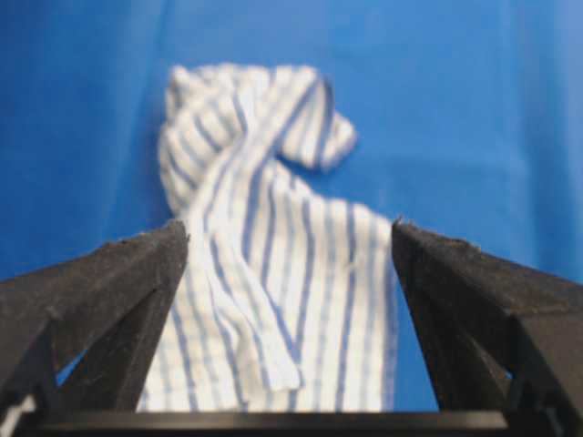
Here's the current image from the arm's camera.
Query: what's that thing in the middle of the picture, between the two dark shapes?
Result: it's a rumpled piece of cloth with white and grey-blue stripes.
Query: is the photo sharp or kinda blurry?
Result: it's a bit soft and blurry, especially toward the back.
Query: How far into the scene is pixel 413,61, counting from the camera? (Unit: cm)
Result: It's about 42.6 centimeters away.
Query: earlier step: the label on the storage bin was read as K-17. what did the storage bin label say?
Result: it said K-17.
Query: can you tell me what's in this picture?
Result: a crumpled striped cloth lies on a blue surface, with two dark gripper fingers reaching in from the lower corners.
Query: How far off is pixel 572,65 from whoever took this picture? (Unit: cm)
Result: 41.5 centimeters from the camera.
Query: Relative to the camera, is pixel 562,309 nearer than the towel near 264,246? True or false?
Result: True
